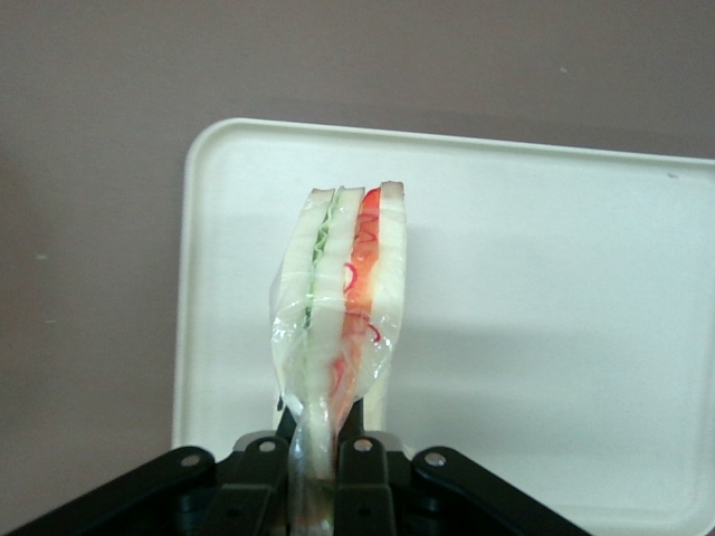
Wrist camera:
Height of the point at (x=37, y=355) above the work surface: 0.000 meters
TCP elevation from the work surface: 0.134 meters
